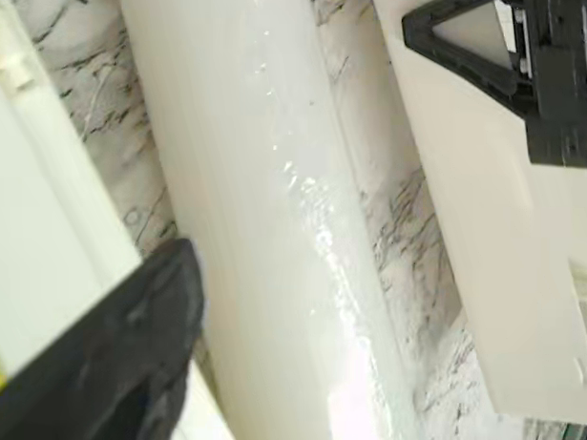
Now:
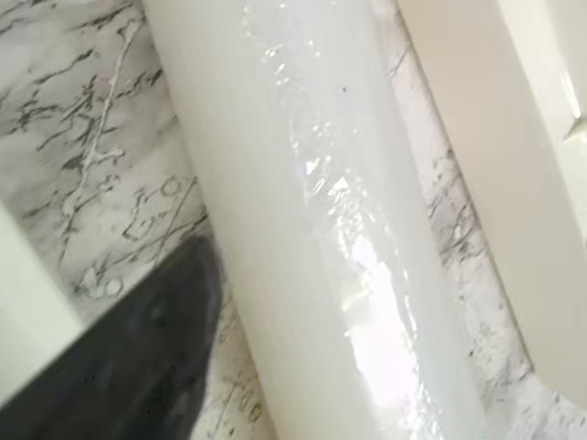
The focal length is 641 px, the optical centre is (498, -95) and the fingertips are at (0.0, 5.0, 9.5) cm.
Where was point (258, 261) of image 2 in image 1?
[220, 263]
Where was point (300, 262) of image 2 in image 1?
[254, 264]
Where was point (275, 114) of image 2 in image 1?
[238, 141]
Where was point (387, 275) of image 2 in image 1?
[334, 266]
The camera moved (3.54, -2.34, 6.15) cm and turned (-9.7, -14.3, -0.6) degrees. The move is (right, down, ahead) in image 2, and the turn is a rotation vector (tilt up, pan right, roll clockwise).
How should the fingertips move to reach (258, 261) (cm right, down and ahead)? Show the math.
Match in image 1: (220, 263)
Lens distortion: small
Without the rotation = (220, 263) rotated by (9.7, 14.3, 0.6) degrees = (405, 111)
Parallax in y = 111 - 261 = -150 px
Pixels from centre = 111 - (-95) = 206 px
Depth = (focal length * move down - pixels from centre * move ahead) / parallax = (641 * (-2.34) - 206 * 6.15) / (-150) = (-1499.94 - 1266.9) / (-150) = -2766.84 / (-150) = 18.4 cm
Right of the camera: about -7.0 cm
Down from the camera: about 9.5 cm
Offset = (right, down, depth) - fingertips = (-7.0, 9.5, 18.4) - (0.0, 5.0, 9.5) = (-7.0, 4.5, 8.9) cm
Is that point where the fingertips would close? no
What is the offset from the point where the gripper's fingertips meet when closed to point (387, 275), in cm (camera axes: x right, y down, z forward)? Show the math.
Match in image 1: (334, 266)
Lens distortion: small
Without the rotation = (334, 266) rotated by (9.7, 14.3, 0.6) degrees = (501, 125)
Parallax in y = 125 - 275 = -150 px
Pixels from centre = 125 - (-95) = 220 px
Depth = (focal length * move down - pixels from centre * move ahead) / parallax = (641 * (-2.34) - 220 * 6.15) / (-150) = (-1499.94 - 1353) / (-150) = -2852.94 / (-150) = 19.0 cm
Right of the camera: about -3.3 cm
Down from the camera: about 10.3 cm
Offset = (right, down, depth) - fingertips = (-3.3, 10.3, 19.0) - (0.0, 5.0, 9.5) = (-3.3, 5.3, 9.5) cm
Is that point where the fingertips would close? no
